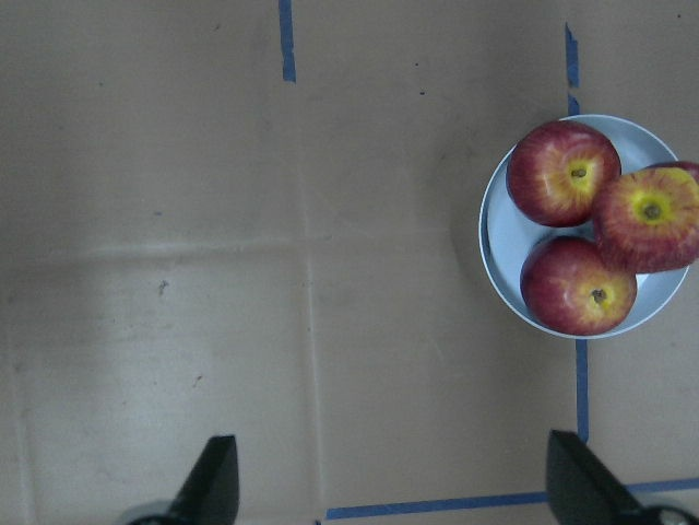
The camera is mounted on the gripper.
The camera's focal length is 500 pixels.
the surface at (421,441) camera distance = 17.2in
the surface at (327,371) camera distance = 16.9in
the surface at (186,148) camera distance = 16.2in
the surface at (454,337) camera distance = 17.0in
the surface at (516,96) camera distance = 16.6in
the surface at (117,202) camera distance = 16.2in
